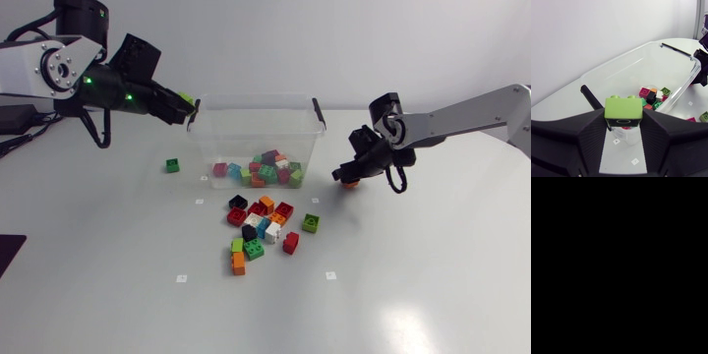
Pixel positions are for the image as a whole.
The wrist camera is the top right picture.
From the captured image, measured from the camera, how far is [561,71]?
48.2 centimetres

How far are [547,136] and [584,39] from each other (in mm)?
517

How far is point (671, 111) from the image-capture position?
35.1 centimetres

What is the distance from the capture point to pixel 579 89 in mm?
489

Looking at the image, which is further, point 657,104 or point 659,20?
point 659,20

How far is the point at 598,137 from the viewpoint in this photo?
7.3 cm

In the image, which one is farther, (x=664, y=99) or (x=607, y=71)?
(x=664, y=99)

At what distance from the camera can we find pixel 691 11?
88.1 cm

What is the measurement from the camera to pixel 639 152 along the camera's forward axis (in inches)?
10.97

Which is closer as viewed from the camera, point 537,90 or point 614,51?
point 537,90

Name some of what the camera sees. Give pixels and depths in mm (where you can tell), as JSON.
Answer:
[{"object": "clear container", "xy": [632, 69]}, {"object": "lime-green brick", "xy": [623, 108], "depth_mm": 98}]

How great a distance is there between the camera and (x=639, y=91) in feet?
1.383

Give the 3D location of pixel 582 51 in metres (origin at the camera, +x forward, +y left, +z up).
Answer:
(0.499, 0.179, 0.177)

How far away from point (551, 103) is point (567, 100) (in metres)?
0.088

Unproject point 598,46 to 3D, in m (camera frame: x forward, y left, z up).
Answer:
(0.536, 0.111, 0.214)

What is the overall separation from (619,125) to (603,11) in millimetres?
528

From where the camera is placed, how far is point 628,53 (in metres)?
0.309

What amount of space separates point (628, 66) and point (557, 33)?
33.6 cm
